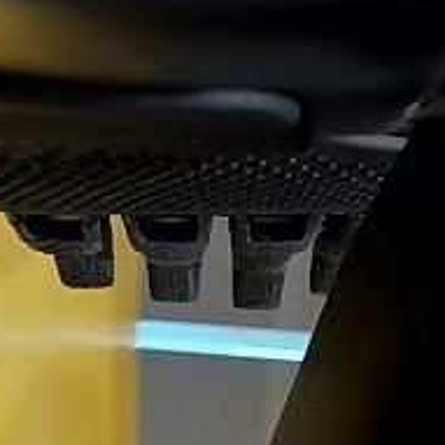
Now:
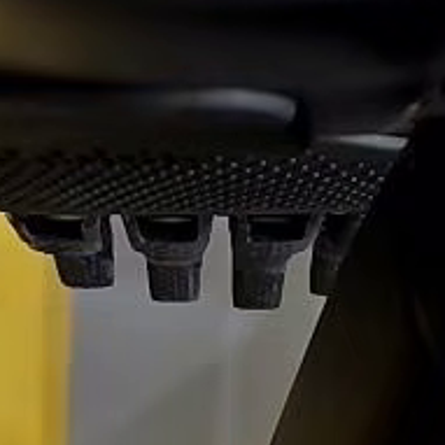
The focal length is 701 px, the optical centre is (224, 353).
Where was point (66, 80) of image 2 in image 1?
on the gripper
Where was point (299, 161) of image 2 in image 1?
on the gripper
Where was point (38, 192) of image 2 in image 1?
on the gripper
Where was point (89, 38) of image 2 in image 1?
on the gripper
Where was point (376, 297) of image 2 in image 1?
on the gripper
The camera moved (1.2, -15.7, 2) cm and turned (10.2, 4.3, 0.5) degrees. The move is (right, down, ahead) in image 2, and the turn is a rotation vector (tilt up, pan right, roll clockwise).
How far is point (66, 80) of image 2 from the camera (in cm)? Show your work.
Same point in image 1: it moves with the camera, so can't triangulate
Depth by eye ≈ 5.8 cm
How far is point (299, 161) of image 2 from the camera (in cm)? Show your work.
Same point in image 1: it moves with the camera, so can't triangulate
Depth by eye ≈ 7.5 cm
